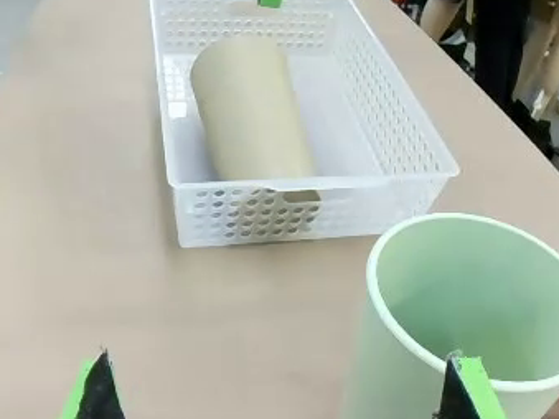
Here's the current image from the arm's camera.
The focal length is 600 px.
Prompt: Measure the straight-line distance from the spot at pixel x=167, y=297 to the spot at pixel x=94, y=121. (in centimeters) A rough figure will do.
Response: 24

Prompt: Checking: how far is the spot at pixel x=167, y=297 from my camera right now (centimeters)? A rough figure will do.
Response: 39

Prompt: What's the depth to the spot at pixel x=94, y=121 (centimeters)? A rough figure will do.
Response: 56

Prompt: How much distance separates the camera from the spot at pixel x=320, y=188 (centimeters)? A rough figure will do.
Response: 40

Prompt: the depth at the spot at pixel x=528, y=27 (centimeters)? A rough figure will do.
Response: 207

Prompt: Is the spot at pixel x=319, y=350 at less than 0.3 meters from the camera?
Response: nope

